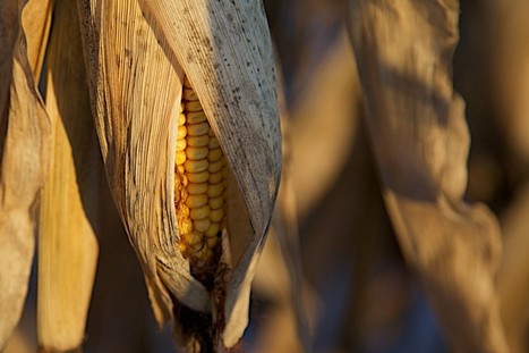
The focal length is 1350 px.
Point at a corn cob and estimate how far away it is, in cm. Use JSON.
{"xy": [199, 187], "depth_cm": 56.6}
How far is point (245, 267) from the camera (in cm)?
57.4
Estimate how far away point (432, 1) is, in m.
0.61
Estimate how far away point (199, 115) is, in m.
0.56
